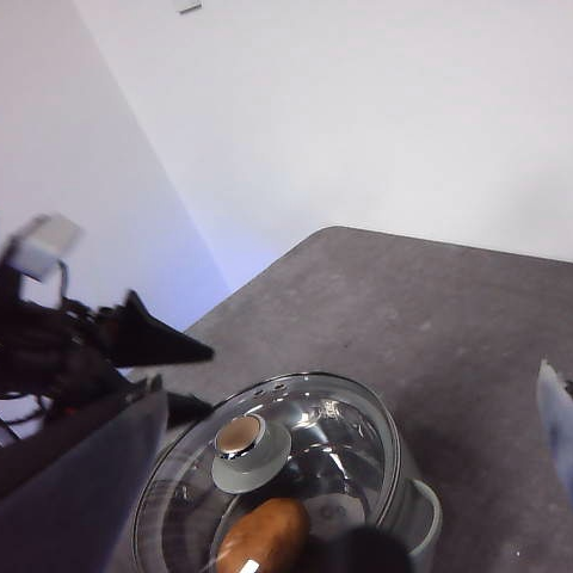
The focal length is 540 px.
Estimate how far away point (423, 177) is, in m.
0.900
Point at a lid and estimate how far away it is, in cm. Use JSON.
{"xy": [312, 438], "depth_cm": 55.3}
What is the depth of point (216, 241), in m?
1.619
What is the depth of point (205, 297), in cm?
169.0
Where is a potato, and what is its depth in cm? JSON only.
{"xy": [269, 537], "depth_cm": 45.6}
